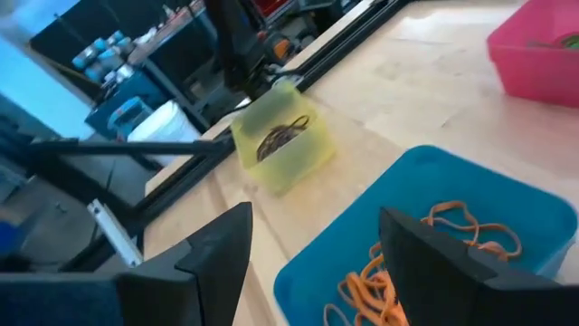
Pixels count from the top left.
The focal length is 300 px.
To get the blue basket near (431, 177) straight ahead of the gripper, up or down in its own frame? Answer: Down
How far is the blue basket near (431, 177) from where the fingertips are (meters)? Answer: About 0.186 m
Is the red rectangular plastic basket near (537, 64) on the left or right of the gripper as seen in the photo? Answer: Right
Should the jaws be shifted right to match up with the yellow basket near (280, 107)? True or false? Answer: False
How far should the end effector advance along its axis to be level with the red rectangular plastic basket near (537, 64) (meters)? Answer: About 0.187 m
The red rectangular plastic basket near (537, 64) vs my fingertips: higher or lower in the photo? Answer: Higher
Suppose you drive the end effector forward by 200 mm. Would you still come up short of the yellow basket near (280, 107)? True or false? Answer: True
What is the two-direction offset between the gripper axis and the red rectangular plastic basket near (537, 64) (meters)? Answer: 0.215 m right and 0.048 m up
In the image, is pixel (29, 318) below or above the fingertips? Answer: Below
